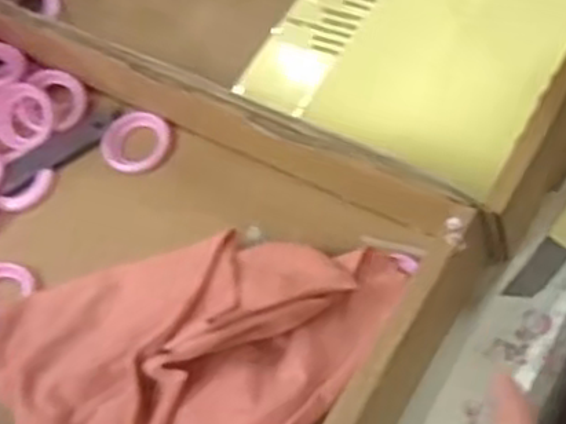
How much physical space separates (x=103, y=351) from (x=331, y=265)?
0.117 metres

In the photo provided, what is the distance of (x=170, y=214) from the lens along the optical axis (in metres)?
0.520

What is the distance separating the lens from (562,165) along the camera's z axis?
1.496 feet

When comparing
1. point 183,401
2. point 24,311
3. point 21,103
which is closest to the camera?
point 183,401

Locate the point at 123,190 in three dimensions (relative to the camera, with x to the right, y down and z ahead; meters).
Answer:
(-0.083, -0.010, 0.535)

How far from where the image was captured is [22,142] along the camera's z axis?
0.571 m

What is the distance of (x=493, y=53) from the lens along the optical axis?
1.687 ft

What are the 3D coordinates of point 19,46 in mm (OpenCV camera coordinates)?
(-141, -91, 580)

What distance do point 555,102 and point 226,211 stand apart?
0.189 m

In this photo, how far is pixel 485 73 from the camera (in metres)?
0.511

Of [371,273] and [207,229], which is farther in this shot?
[207,229]

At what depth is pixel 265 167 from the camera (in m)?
0.512

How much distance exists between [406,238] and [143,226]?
146 millimetres

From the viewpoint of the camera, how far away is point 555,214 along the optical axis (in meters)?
0.453

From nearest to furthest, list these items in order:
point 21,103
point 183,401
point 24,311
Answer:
point 183,401 < point 24,311 < point 21,103

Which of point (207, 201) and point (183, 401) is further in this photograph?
point (207, 201)

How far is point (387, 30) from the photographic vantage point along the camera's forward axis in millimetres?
532

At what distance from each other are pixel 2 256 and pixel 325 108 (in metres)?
0.192

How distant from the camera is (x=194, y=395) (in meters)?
0.434

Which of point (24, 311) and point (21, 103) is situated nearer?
point (24, 311)

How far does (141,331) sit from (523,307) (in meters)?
0.187

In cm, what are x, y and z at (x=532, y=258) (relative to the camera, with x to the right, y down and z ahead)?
(12.7, 2.2, 44.7)

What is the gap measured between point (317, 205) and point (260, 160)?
0.044 meters
